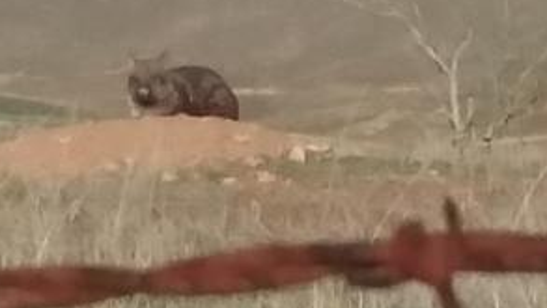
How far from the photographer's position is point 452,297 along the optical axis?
266cm

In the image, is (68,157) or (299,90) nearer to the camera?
(68,157)

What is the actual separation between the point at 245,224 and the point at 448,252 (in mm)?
10197

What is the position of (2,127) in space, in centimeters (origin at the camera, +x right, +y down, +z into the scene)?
(-618, -60, 4959)

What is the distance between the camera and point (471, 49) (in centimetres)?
7912

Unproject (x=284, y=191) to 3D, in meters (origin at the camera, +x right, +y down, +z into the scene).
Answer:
(0.09, 0.31, 18.24)

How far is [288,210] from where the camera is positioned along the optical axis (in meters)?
14.8

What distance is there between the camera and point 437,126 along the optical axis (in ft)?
148

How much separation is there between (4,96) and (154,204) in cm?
5134

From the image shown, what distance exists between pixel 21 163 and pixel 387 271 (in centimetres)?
1964

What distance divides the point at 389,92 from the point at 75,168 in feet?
132

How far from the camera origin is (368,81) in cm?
7716

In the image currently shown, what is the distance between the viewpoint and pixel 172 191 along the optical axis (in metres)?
17.8

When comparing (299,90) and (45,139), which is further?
(299,90)

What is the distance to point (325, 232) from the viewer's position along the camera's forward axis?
39.4 feet

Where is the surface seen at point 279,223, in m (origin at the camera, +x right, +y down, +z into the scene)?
(0.03, 0.42, 13.27)

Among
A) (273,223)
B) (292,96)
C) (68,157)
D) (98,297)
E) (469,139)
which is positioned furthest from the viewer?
(292,96)

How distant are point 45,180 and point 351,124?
3249 cm

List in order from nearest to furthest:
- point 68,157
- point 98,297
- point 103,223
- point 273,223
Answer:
point 98,297
point 103,223
point 273,223
point 68,157

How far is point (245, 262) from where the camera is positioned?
2.95m

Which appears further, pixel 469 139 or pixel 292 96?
pixel 292 96

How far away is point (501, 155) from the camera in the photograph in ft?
79.5

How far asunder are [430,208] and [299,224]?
105 inches
